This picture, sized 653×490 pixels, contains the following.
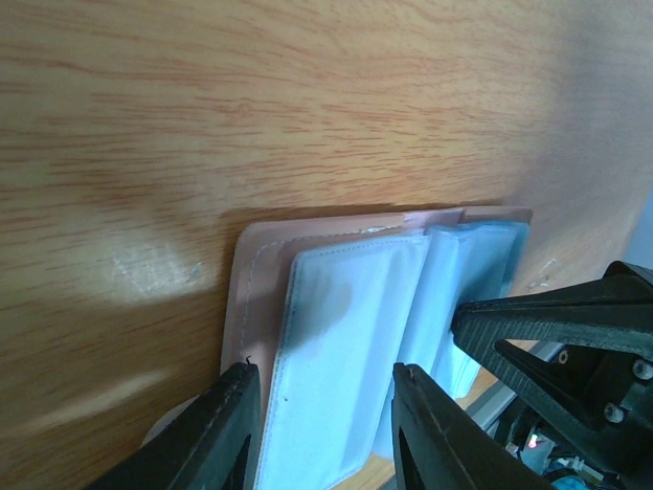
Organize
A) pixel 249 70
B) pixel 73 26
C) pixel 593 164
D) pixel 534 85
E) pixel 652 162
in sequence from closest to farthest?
pixel 73 26 → pixel 249 70 → pixel 534 85 → pixel 593 164 → pixel 652 162

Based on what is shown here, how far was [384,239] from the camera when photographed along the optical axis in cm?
11.7

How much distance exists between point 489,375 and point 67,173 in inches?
10.97

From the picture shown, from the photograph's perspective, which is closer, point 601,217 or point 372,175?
point 372,175

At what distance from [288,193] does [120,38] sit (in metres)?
0.044

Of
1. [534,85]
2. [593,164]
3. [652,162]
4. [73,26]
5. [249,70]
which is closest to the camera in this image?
[73,26]

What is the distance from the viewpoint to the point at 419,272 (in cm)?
13.4

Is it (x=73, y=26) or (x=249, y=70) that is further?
(x=249, y=70)

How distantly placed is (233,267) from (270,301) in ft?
0.042

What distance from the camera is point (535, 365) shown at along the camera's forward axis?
17.1 centimetres

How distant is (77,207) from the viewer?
0.064 metres

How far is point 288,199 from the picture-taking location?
0.094 m

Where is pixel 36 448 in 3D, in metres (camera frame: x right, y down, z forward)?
(-0.052, 0.036, 0.072)

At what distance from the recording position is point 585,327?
14.5 cm

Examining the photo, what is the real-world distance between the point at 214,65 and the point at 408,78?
5.8 centimetres

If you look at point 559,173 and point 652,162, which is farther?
point 652,162

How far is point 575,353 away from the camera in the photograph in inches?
6.92

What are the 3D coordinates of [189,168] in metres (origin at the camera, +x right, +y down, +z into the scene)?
(-0.025, -0.014, 0.075)

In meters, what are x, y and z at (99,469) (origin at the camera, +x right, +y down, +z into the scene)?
(-0.046, 0.046, 0.083)

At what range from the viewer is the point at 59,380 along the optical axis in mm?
71

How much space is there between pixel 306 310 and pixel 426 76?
73 millimetres

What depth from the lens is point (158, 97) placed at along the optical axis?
6.6 cm
